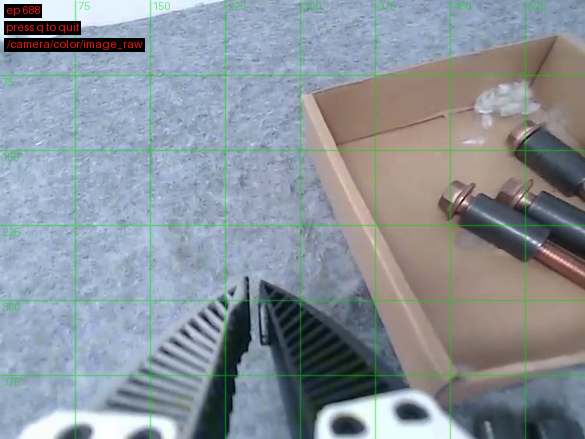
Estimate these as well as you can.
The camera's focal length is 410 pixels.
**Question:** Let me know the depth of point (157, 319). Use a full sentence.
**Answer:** The range from the camera to point (157, 319) is 8.9 inches.

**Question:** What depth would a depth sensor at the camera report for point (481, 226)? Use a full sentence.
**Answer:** The camera is separated from point (481, 226) by 8.4 inches.

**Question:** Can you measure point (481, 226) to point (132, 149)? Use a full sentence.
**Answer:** Going straight from point (481, 226) to point (132, 149) covers 9.5 inches.

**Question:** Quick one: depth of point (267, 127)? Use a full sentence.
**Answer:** Seen from the camera, point (267, 127) lies at a depth of 12.1 inches.

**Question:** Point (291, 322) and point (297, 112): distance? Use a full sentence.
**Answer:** Going straight from point (291, 322) to point (297, 112) covers 9.1 inches.

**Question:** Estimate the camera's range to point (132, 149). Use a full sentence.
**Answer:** The estimated depth of point (132, 149) from the camera is 12.2 inches.

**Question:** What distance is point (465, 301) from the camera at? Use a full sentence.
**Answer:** From where the picture was taken, point (465, 301) is about 8.2 inches away.

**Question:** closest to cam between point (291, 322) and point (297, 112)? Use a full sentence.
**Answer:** Comparing point (291, 322) with point (297, 112), the nearer to the camera is point (291, 322).

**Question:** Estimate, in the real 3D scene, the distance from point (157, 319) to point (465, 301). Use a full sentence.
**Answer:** The Euclidean distance from point (157, 319) to point (465, 301) measures 6.3 inches.

